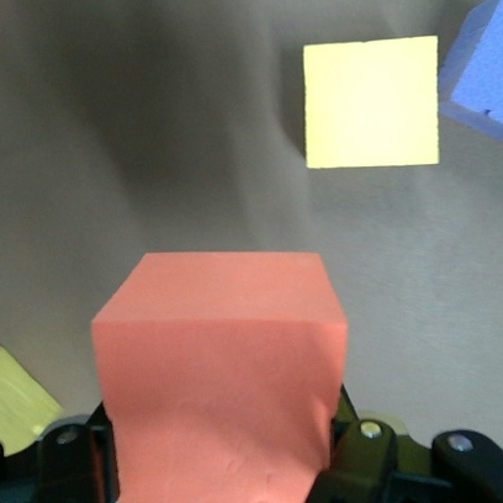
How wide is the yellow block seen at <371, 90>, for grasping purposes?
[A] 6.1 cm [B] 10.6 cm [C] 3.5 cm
[A] 6.1 cm
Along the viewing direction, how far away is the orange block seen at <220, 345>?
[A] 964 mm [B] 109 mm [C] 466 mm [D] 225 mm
[B] 109 mm
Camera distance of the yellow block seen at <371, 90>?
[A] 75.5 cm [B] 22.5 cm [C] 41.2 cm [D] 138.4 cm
[B] 22.5 cm
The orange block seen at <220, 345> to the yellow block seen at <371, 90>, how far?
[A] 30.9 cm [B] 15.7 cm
[B] 15.7 cm
